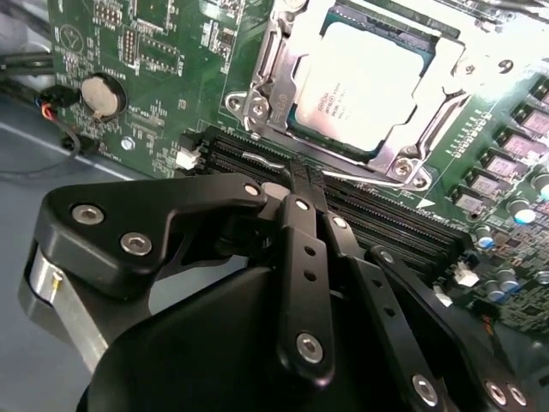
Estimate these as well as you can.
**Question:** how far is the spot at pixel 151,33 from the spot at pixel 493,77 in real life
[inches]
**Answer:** approximately 5.6 inches

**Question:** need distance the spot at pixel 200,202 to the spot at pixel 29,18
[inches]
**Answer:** approximately 6.6 inches

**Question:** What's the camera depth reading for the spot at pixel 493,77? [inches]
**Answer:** approximately 5.0 inches

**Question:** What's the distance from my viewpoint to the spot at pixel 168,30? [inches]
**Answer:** approximately 5.8 inches

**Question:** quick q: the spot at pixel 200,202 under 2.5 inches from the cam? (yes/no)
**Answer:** no

